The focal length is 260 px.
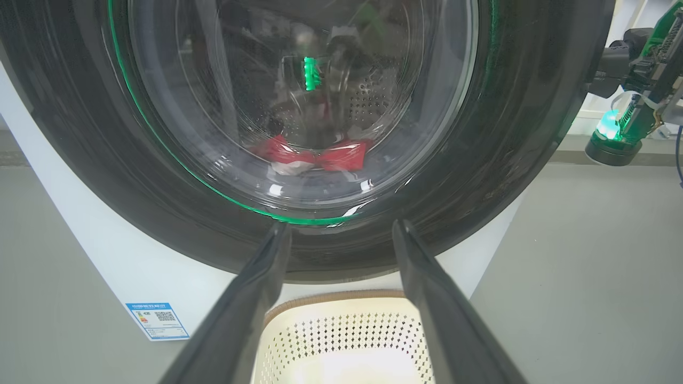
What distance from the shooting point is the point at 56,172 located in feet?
0.88

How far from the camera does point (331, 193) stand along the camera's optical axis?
34.1 cm

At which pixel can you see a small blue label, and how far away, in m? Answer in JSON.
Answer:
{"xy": [158, 319], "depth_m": 0.432}

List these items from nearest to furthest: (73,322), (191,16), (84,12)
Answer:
(84,12) < (191,16) < (73,322)

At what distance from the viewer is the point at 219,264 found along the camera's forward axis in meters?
0.32

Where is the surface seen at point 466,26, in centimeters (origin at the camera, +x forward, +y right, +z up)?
(24.0, 11.9, 17.2)

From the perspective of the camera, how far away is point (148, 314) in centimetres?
42.2

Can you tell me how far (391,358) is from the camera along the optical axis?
476mm

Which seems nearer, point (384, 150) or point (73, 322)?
point (384, 150)

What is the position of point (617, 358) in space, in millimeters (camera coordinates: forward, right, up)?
(481, 550, -302)

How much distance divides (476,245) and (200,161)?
0.41 meters

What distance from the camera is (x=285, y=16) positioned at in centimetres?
26.5

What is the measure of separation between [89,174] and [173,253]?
145mm

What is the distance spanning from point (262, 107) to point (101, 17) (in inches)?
6.43

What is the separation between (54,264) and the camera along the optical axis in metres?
0.65

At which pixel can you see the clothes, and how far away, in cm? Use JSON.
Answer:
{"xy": [341, 154], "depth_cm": 35.9}

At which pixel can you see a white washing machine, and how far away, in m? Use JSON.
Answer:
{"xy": [106, 256], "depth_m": 0.344}

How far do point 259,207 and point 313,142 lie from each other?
11.6cm

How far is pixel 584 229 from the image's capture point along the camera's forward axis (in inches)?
32.38

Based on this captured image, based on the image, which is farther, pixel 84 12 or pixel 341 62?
pixel 341 62
